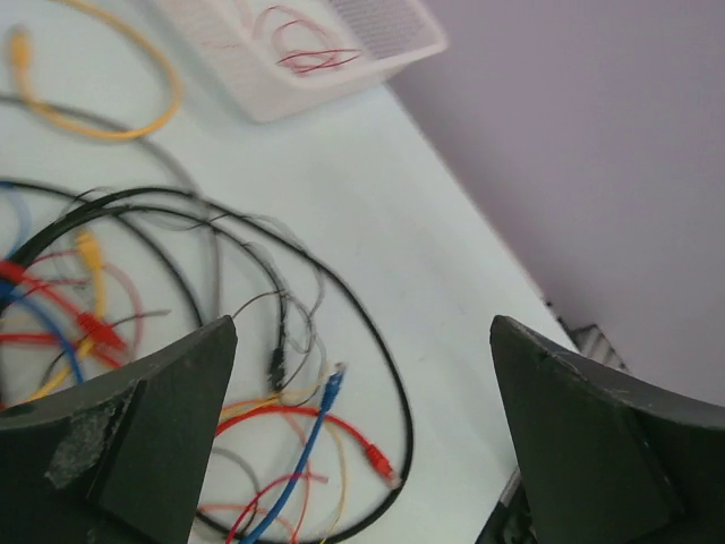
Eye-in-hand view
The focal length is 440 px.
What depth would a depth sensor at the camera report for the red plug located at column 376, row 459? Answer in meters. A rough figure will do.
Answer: 0.39 m.
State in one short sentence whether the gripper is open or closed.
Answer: The gripper is open.
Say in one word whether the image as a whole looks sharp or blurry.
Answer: Blurry
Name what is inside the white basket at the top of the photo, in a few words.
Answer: Thin red wires
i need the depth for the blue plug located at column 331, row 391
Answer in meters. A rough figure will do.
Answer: 0.38 m.
